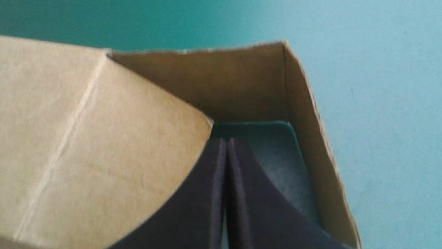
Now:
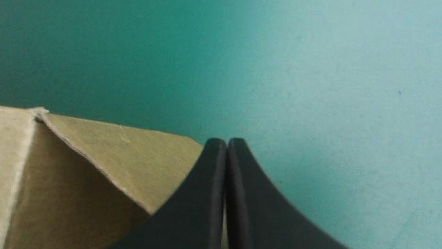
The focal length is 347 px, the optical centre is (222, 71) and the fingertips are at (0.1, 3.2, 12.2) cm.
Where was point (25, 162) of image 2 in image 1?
[96, 80]
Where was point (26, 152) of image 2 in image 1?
[98, 73]
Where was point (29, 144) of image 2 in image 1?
[100, 69]
